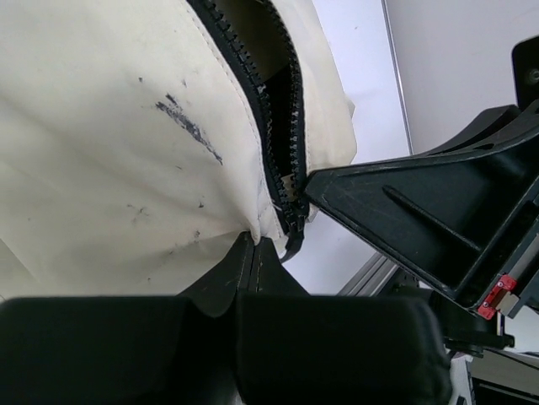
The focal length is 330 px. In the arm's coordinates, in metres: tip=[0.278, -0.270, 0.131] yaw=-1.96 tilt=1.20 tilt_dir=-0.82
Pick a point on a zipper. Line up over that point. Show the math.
Zipper: at (262, 112)
Where the gripper would land: (256, 242)
Error right in the image ≈ -0.020 m
Error up in the image ≈ 0.049 m
Image right, in the arm's axes = (cos(yaw), sin(yaw)) = (cos(-1.96), sin(-1.96)) = (-0.379, -0.925)
Image up, in the arm's axes = (-sin(yaw), cos(yaw)) = (0.925, -0.379)
Move = error right × image right + error up × image up = -0.020 × (-0.379, -0.925) + 0.049 × (0.925, -0.379) = (0.053, 0.000) m
Target = tip + move = (0.278, -0.270) + (0.053, 0.000) = (0.331, -0.270) m
Distance to move = √(0.053² + 0.000²) = 0.053 m
Lined up before moving (within 0.02 m)? 0.053 ≥ 0.02, so no
